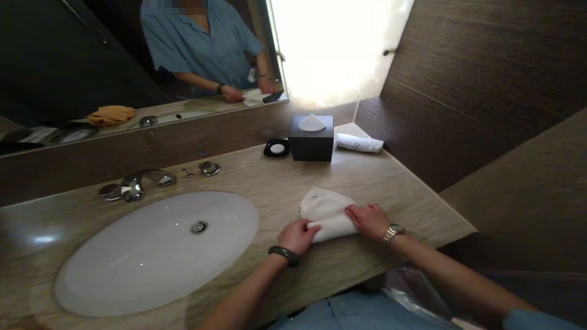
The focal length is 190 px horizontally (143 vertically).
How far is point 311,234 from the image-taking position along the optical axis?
1.389 ft

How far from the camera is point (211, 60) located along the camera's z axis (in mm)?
891

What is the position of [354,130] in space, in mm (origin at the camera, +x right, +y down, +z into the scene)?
(249, -186, 741)

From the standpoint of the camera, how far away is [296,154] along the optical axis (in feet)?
2.019

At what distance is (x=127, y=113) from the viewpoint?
3.171 feet

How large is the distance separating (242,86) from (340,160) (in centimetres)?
92.1

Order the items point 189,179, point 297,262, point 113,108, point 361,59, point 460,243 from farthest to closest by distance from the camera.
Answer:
point 113,108, point 189,179, point 460,243, point 361,59, point 297,262

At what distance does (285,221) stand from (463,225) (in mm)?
456

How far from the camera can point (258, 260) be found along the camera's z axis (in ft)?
1.507

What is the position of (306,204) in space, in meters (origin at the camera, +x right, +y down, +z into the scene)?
(0.037, 0.142, 0.513)

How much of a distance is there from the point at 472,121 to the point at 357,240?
1.422 feet

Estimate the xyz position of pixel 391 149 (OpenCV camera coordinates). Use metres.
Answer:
(0.334, -0.070, 0.608)

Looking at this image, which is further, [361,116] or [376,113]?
[361,116]

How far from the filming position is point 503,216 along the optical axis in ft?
1.208

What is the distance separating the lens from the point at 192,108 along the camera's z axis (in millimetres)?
977

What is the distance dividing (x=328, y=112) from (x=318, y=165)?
0.306 metres

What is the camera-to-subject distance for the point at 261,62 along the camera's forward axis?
96.4 cm

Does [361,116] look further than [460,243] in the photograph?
Yes

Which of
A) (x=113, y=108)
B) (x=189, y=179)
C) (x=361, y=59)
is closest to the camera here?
(x=361, y=59)

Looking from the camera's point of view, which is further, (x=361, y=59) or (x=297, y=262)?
(x=361, y=59)

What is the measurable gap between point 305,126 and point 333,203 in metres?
0.295

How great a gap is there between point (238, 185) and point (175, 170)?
0.820 feet

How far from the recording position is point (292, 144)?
1.874 feet
